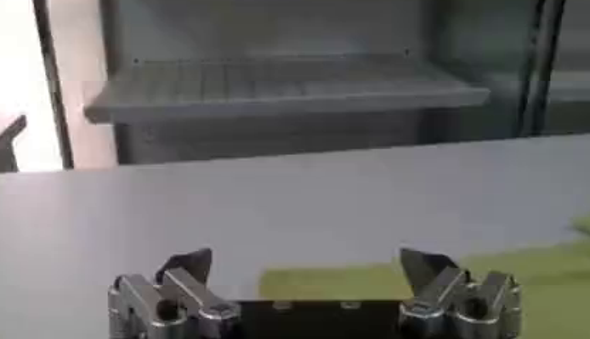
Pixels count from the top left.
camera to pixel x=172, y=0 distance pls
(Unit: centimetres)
Estimated at 123.0 centimetres.
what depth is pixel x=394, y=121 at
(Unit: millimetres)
About 1445 millimetres.
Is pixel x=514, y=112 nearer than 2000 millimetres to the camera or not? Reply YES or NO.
YES.
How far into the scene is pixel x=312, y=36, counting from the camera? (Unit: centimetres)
133.7 centimetres from the camera.
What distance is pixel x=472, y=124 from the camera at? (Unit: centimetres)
It's about 119.2 centimetres away.
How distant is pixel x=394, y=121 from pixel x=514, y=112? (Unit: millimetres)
Roughly 457 millimetres in a straight line.
